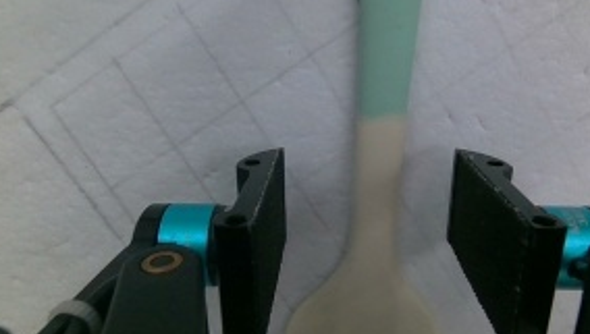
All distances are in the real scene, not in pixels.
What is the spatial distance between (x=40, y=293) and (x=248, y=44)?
0.09m

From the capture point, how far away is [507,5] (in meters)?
0.10

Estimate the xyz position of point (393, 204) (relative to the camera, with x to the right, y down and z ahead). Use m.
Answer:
(0.024, 0.009, 0.109)

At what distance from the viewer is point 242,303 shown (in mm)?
72

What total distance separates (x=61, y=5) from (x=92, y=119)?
27 millimetres

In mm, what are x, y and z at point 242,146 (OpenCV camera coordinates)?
(-13, -5, 110)

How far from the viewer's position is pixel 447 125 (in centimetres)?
10.5

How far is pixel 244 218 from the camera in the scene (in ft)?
0.23

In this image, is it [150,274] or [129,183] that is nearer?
[150,274]

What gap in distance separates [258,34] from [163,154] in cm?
3.7

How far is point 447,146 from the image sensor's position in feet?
0.35

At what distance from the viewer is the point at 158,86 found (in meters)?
0.11

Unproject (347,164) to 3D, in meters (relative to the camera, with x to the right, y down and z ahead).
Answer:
(0.013, -0.001, 0.109)

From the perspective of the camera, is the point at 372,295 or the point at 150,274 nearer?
the point at 150,274

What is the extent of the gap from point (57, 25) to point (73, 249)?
0.181 ft

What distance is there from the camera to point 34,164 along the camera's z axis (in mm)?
114

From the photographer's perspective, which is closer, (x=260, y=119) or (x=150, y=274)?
(x=150, y=274)

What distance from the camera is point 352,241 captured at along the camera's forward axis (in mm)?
112

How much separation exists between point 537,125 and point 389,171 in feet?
0.12

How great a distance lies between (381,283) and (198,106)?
63 mm

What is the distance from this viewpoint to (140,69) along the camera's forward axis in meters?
0.11
